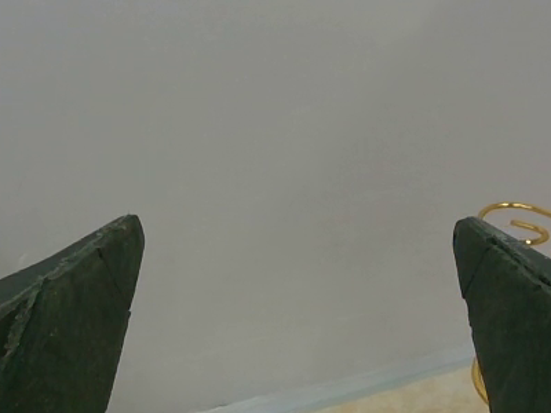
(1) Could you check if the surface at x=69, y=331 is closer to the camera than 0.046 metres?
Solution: no
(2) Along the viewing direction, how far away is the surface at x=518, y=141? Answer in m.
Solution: about 0.535 metres
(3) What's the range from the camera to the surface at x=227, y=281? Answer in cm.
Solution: about 54.8 centimetres
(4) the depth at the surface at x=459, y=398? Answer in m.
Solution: about 0.602 metres
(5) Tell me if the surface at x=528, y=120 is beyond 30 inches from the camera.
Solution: no
